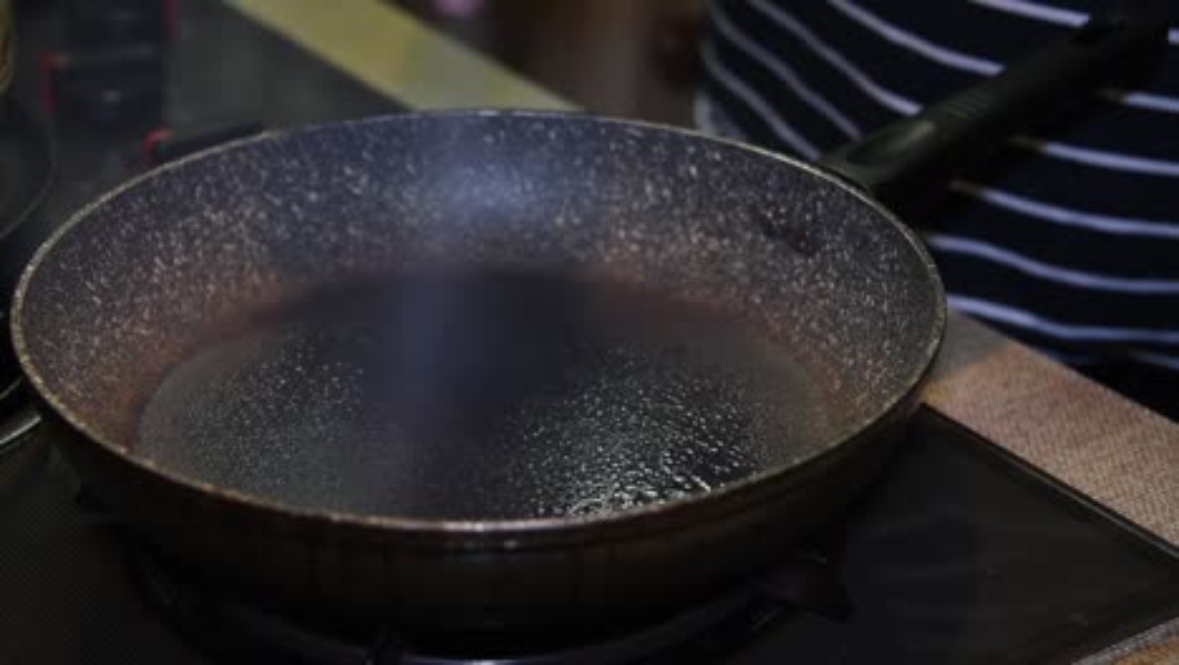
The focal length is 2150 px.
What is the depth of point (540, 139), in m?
0.779
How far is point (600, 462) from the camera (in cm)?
65.5
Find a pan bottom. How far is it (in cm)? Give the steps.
Location: (484, 401)
Edge pixels: (147, 406), (822, 391)
Size in pixels = √((822 - 147)² + (406 - 391)²) = 675 px
Physical size ≈ 21.6 cm
Distance = focal length · physical size / size in pixels = 2150 · 21.6 / 675 = 68.8 cm
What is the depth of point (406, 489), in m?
0.642
